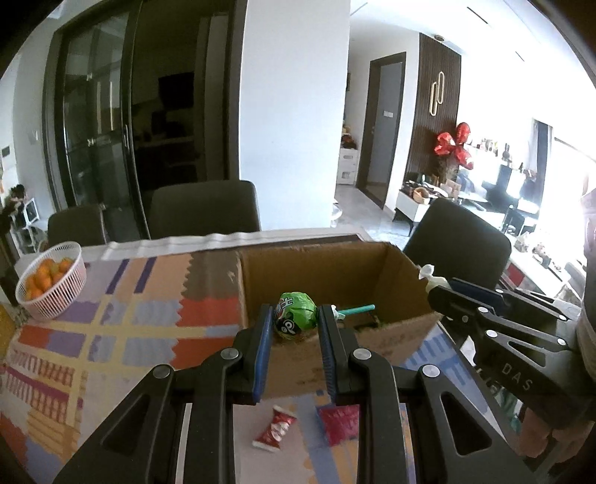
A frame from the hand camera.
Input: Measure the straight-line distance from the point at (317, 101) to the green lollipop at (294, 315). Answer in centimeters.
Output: Approximately 131.6 cm
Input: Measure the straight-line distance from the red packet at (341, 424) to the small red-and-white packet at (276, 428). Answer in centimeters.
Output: Approximately 8.2 cm
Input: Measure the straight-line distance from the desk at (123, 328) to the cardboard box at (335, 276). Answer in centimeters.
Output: Approximately 39.9 cm
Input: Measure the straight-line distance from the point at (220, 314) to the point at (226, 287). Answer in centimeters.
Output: Approximately 7.0 cm
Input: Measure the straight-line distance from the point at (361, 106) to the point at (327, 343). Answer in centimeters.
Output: Approximately 373.9 cm
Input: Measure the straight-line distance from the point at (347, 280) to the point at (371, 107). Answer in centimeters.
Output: Approximately 344.3 cm
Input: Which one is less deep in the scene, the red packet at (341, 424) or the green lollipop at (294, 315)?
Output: The green lollipop
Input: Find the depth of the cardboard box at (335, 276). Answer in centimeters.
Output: Approximately 34.6 cm
